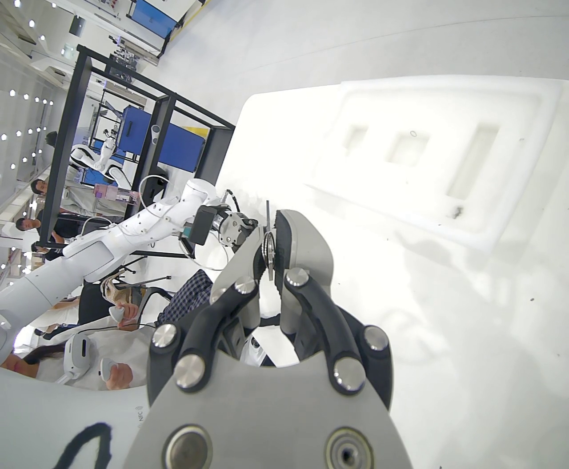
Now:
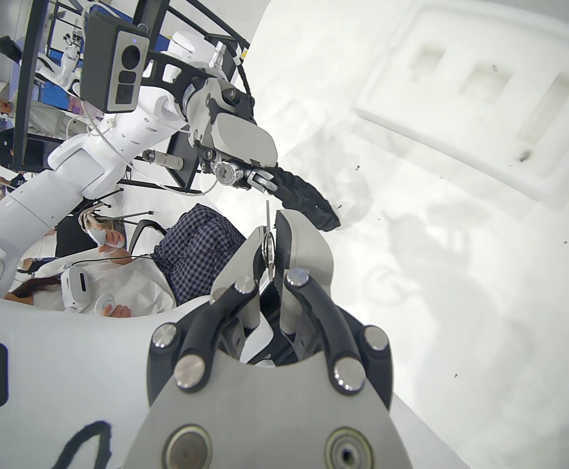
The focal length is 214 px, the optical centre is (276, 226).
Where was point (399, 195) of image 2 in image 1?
[354, 258]
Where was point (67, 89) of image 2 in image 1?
[104, 173]
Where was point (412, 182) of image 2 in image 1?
[364, 245]
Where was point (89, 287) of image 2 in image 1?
[89, 353]
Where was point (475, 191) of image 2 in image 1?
[422, 251]
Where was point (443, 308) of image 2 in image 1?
[413, 383]
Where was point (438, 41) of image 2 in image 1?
[364, 119]
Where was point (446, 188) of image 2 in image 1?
[394, 249]
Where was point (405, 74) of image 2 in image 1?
[341, 151]
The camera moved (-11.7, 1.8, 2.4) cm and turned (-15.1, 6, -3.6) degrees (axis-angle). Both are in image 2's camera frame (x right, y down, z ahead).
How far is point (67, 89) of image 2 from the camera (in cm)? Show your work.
Match in image 1: (104, 173)
Lens distortion: too large to triangulate
Estimated depth ≈ 192.4 cm
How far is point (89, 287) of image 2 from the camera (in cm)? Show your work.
Match in image 1: (89, 353)
Lens distortion: too large to triangulate
Estimated depth ≈ 70.7 cm
